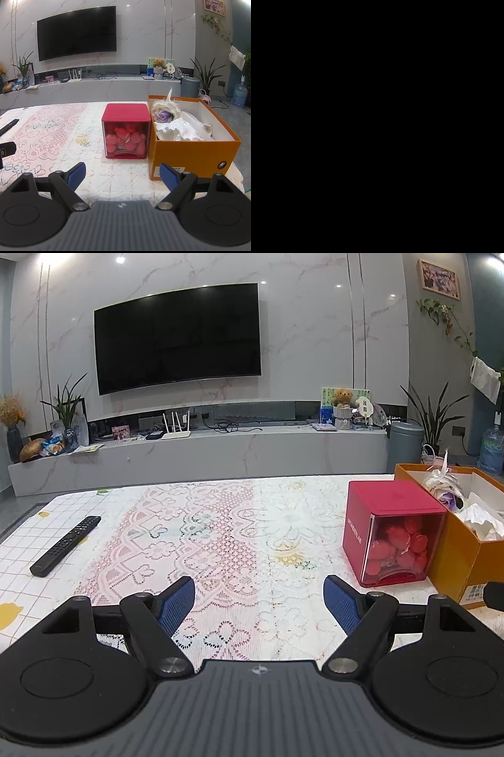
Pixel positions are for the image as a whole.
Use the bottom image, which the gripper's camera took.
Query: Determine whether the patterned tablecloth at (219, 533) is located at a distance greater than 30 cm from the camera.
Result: yes
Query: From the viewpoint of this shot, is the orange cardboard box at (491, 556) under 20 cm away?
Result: no
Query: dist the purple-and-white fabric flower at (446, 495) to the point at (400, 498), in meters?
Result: 0.107
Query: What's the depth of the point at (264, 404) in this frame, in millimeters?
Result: 1983
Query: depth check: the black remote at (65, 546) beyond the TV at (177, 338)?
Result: no
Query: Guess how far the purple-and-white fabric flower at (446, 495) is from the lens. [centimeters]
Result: 37.8
